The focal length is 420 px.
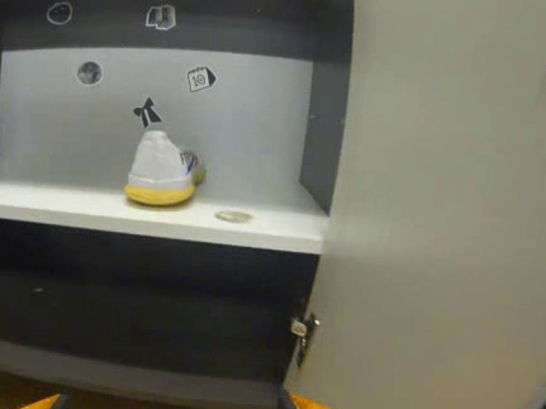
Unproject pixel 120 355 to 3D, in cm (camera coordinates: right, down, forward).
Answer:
(-15.9, 18.6, 38.7)

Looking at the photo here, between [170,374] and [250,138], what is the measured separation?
1.276ft

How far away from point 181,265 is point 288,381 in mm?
286

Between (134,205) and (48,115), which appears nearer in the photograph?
(134,205)

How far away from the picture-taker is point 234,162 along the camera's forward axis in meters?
0.60

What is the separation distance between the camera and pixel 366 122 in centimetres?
28.3

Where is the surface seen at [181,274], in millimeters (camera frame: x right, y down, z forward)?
(-136, 119, 590)

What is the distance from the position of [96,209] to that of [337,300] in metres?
0.22

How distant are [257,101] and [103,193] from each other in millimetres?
296

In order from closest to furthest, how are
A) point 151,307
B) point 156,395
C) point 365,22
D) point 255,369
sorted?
point 365,22
point 156,395
point 255,369
point 151,307

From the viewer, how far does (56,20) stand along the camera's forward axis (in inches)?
19.90

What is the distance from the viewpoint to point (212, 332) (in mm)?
469

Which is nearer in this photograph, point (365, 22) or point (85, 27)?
point (365, 22)

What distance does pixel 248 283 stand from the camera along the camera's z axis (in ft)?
1.98

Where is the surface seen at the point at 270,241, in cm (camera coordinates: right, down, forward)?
(-0.2, 3.4, 33.6)

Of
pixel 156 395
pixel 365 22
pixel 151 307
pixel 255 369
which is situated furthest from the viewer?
pixel 151 307

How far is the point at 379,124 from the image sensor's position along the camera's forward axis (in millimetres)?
263

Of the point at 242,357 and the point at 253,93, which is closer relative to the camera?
the point at 242,357

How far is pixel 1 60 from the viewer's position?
50.6cm

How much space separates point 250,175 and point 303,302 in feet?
0.96

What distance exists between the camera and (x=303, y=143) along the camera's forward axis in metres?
0.61

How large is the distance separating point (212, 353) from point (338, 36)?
442 mm

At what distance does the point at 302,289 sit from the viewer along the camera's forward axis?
0.38 m
